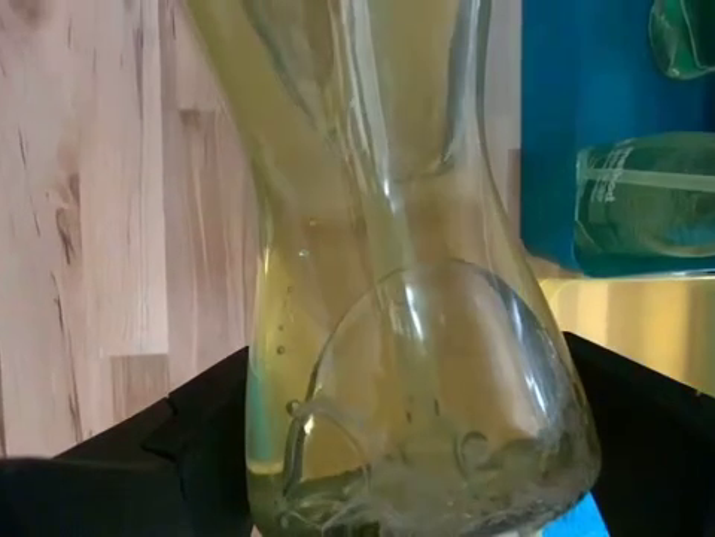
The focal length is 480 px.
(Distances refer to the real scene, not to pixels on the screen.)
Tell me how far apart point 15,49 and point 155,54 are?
7.0cm

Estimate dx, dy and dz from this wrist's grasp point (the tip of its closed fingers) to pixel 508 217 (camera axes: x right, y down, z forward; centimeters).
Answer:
(9.1, -5.5, 22.6)

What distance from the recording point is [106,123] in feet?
0.91

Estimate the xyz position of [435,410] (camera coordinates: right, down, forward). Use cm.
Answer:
(1.1, 1.9, 6.4)

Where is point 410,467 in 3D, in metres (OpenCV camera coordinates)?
(0.007, 0.026, 0.062)

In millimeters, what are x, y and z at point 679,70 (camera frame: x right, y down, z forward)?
(237, -145, 340)

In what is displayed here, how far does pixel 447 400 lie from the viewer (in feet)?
0.21

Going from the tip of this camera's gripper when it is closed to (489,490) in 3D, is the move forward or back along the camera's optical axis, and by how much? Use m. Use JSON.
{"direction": "back", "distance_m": 0.045}

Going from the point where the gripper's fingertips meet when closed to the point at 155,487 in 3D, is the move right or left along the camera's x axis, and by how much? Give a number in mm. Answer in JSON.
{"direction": "left", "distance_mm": 38}

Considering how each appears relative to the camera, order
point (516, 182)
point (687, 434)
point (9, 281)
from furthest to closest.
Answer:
point (516, 182), point (9, 281), point (687, 434)

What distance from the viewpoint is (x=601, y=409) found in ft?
0.27

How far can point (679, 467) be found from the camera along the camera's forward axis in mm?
64

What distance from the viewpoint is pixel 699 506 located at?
0.06 metres

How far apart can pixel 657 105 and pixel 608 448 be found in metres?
0.36

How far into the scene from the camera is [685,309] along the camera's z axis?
0.37 metres

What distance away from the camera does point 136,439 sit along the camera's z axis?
6.2 cm

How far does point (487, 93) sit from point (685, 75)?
0.16 meters

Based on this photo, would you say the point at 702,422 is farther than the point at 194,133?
No

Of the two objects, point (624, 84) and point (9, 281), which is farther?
point (624, 84)

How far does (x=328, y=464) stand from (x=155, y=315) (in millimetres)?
254

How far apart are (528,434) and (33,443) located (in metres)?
0.31

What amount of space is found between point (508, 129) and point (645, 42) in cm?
13.4

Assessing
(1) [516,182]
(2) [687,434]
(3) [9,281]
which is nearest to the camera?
(2) [687,434]

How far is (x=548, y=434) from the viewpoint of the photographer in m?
0.07

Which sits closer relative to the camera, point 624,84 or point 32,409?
point 32,409

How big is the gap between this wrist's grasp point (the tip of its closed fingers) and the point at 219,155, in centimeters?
22.4

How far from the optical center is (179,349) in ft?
0.96
